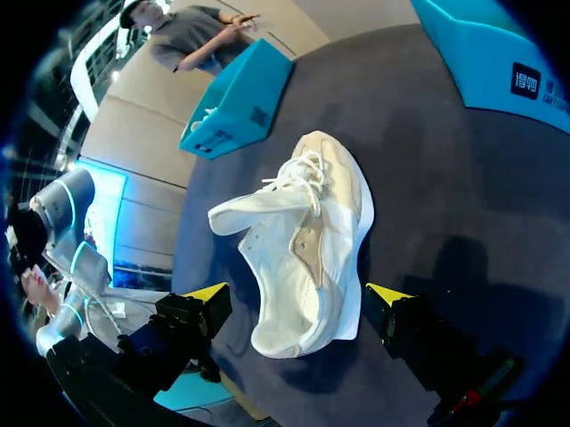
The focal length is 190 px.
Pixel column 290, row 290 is 70 millimetres above the tabletop.
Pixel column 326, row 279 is 87 millimetres above the tabletop.
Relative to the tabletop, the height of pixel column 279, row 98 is 0 millimetres.
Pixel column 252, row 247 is 107 millimetres above the tabletop.
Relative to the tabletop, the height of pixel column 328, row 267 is 84 millimetres.
